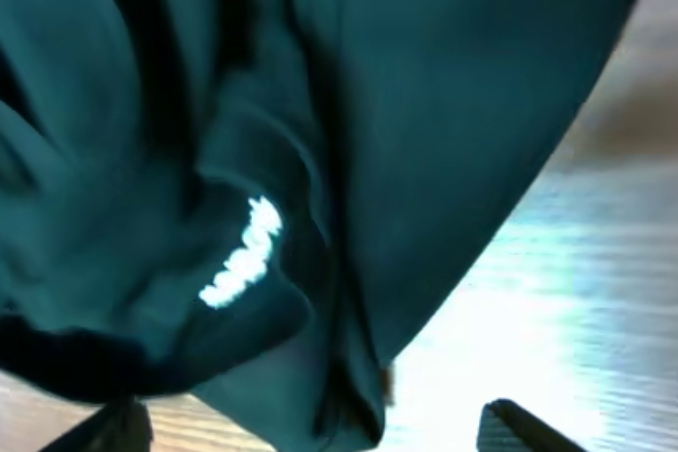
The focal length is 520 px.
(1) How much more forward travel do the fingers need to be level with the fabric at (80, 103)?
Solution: Around 4.2 centimeters to go.
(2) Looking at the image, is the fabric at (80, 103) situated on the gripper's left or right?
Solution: left
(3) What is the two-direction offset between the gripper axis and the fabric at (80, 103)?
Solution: Move the gripper 5.1 centimeters left and 5.0 centimeters up.
